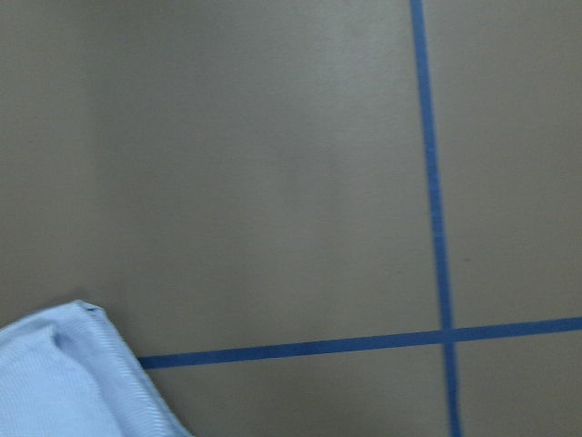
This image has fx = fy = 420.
### Guess how far point (413, 82) is from the lens.
a) 63 cm
b) 34 cm
b

### What depth would a depth sensor at the camera report for point (326, 238)?
a) 33 cm
b) 59 cm
a

### Estimate how far from the lens point (104, 421) is.
a) 135 cm
b) 65 cm
c) 31 cm
d) 280 cm
c

### Tell me the distance between the camera and point (258, 316).
a) 32 cm
b) 20 cm
c) 8 cm
d) 13 cm
a

